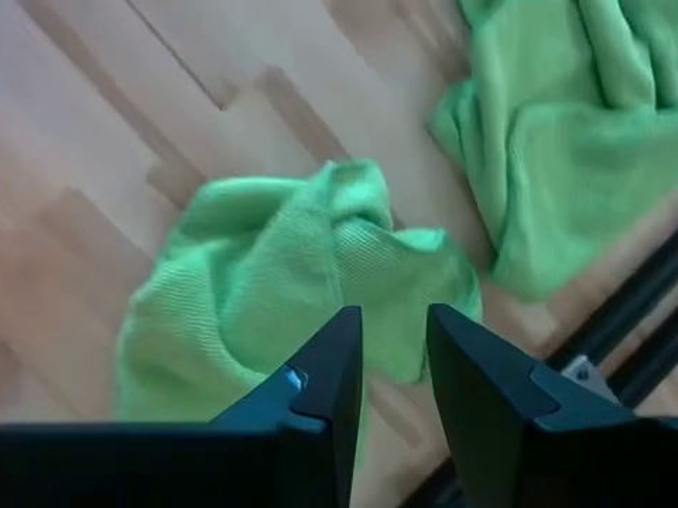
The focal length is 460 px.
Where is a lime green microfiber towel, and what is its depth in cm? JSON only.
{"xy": [284, 249], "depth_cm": 24.6}
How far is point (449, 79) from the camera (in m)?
0.30
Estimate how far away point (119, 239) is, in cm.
26.3
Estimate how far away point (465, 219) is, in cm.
31.6
